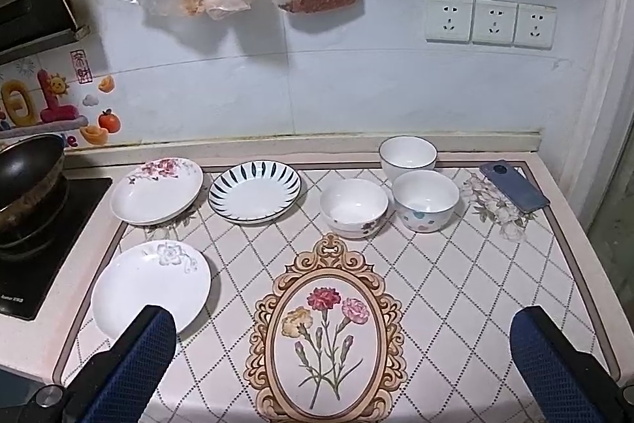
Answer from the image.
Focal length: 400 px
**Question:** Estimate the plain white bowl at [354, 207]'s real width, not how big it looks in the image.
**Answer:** about 112 millimetres

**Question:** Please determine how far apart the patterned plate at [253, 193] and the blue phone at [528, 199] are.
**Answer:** about 526 millimetres

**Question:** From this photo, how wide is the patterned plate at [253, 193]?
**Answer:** about 176 millimetres

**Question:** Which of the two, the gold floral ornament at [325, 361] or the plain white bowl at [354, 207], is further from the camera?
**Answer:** the plain white bowl

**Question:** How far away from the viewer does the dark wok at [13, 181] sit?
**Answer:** about 701 millimetres

